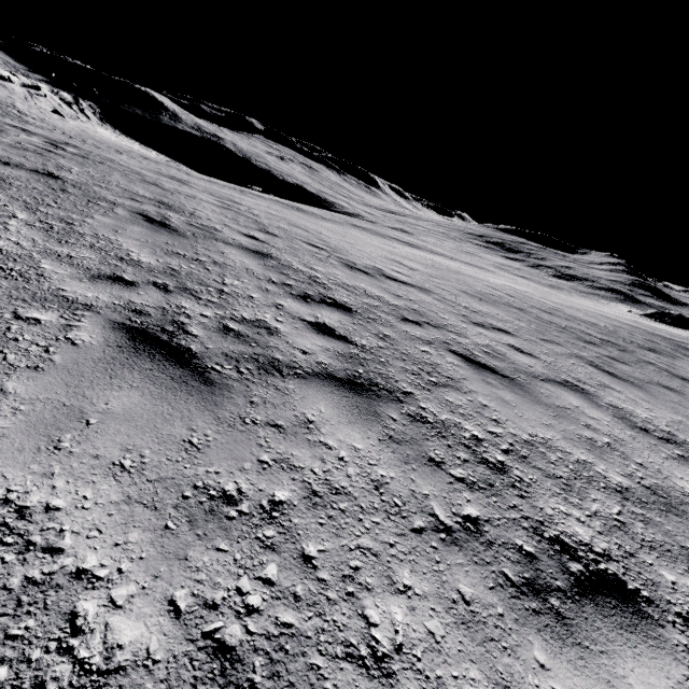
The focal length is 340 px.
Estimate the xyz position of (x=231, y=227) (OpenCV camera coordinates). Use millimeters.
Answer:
(-2458, -2552, 7527)

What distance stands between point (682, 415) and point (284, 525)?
7.67m

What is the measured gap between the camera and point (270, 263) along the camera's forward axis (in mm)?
6086

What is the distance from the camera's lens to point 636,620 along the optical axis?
2.04 meters

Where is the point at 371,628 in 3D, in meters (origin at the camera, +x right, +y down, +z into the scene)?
(0.12, 1.27, 1.54)

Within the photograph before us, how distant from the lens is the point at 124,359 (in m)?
2.57

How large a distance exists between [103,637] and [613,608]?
265 cm

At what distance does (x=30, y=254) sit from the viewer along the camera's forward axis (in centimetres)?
348

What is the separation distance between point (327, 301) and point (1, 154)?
6.73 metres

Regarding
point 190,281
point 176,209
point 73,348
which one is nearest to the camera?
point 73,348

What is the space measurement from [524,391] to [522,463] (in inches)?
71.5

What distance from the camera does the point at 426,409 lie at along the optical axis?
3.39 m

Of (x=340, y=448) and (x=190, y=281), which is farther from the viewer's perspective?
(x=190, y=281)

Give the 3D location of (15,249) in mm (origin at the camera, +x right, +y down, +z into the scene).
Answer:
(-3317, -961, 3475)

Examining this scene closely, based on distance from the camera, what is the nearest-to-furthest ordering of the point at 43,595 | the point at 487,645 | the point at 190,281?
the point at 43,595 → the point at 487,645 → the point at 190,281

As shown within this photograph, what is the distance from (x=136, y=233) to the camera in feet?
16.7

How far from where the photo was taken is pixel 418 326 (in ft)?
18.5

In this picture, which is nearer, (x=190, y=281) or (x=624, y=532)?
(x=624, y=532)

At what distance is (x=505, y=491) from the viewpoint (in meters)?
2.69

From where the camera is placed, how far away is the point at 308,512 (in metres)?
1.95

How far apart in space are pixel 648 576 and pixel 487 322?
5.74 metres

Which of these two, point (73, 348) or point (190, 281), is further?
point (190, 281)

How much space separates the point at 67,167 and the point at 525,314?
11864 millimetres
